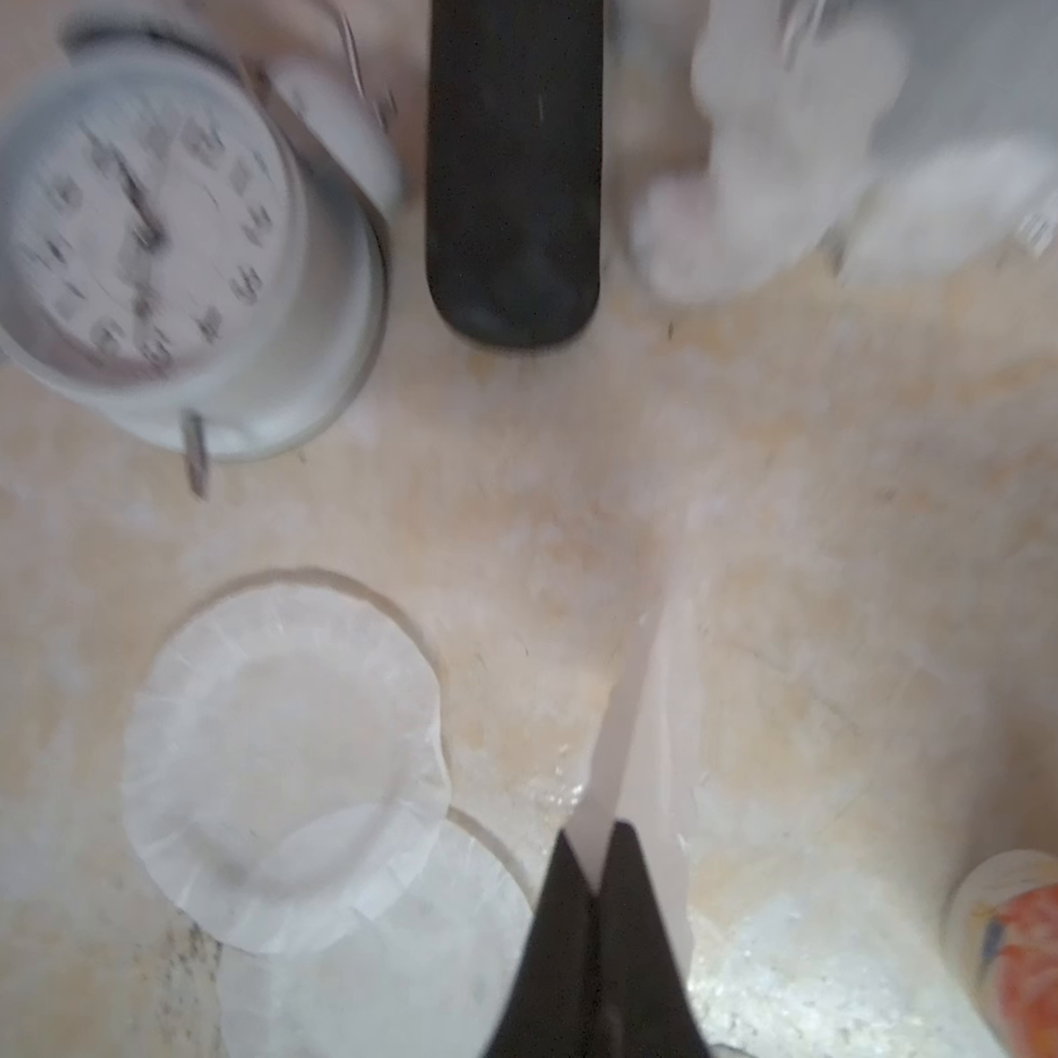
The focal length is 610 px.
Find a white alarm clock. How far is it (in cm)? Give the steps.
Pixel: (173, 245)
Edges: (74, 399), (313, 63)
Size in the image = √((313 − 74)² + (399 − 63)²) = 412 px
True size ≈ 11.9 cm
Depth = focal length × true size / size in the image = 610 × 11.9 / 412 = 17.6 cm
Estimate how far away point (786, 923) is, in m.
0.221
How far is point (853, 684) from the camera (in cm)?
22.8
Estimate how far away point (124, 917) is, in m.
0.221
